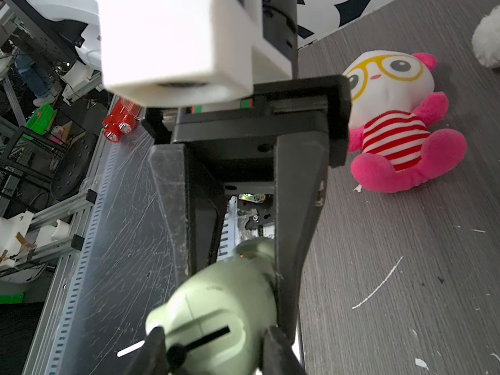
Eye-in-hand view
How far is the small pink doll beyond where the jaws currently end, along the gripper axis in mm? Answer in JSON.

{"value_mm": 270}

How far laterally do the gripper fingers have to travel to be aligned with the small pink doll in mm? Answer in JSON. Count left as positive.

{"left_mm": -197}

